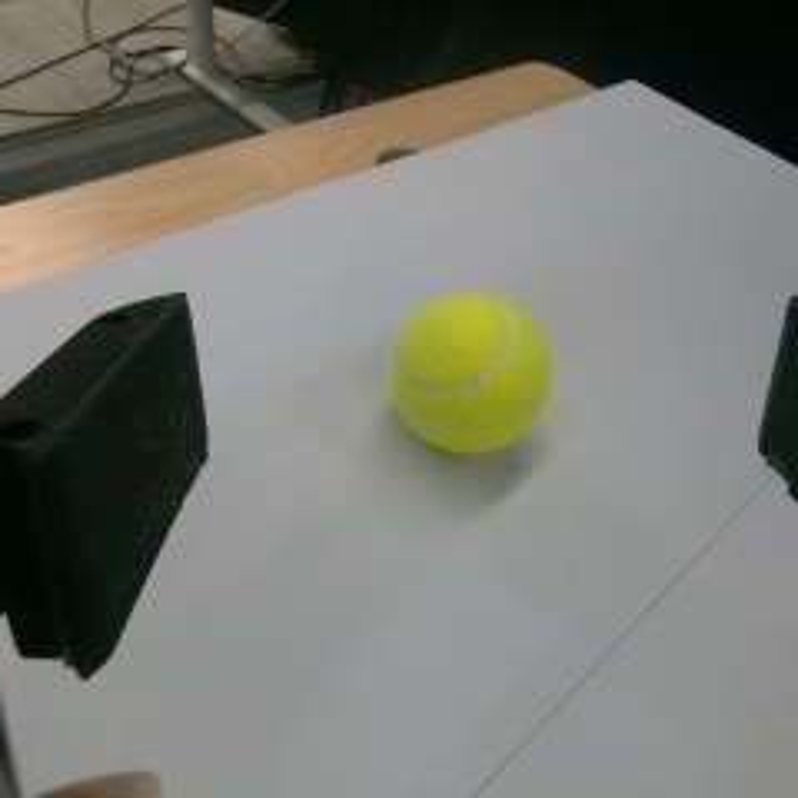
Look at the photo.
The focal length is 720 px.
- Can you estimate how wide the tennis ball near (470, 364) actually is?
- 2.5 in
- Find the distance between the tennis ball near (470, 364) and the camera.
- 10.6 in
